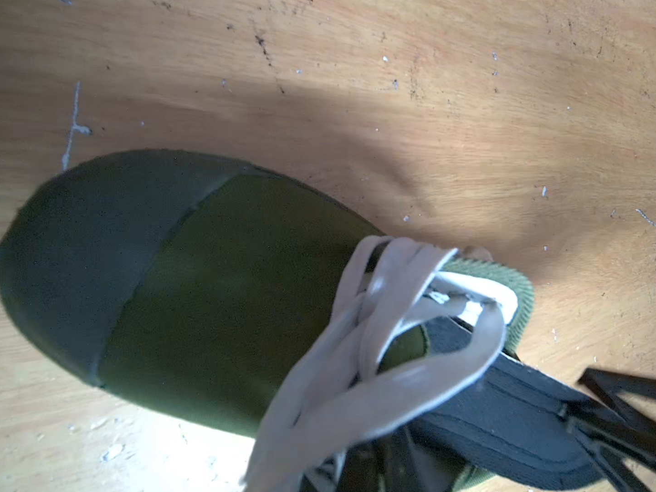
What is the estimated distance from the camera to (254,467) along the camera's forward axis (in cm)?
9.4

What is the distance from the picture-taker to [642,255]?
0.973ft

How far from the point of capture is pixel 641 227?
0.955 ft

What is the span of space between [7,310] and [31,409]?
43 mm

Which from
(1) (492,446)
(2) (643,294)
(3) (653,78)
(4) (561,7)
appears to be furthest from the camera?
(2) (643,294)

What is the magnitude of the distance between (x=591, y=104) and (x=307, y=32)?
0.869 ft

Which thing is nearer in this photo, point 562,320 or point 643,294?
point 562,320

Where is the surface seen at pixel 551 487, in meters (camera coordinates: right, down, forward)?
(0.113, 0.114, 0.141)

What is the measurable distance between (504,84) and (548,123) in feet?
0.19

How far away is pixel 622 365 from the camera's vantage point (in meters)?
0.30

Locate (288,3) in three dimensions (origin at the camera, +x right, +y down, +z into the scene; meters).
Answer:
(-0.019, -0.115, 0.156)

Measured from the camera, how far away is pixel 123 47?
5.44 inches

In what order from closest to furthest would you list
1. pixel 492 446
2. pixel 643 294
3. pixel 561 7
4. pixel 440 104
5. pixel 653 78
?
pixel 492 446 → pixel 440 104 → pixel 561 7 → pixel 653 78 → pixel 643 294

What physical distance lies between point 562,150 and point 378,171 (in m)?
0.18

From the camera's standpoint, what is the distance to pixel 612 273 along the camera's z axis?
10.92 inches

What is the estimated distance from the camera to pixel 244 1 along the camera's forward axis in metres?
0.15

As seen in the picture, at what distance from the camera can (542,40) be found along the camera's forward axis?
218mm

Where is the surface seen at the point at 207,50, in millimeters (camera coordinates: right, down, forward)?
(-54, -84, 147)

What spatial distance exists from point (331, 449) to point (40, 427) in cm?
13.3

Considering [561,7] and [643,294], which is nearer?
[561,7]

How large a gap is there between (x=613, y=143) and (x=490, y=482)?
31.3 cm

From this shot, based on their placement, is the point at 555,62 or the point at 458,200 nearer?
the point at 458,200

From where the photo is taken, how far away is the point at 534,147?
22.4 centimetres
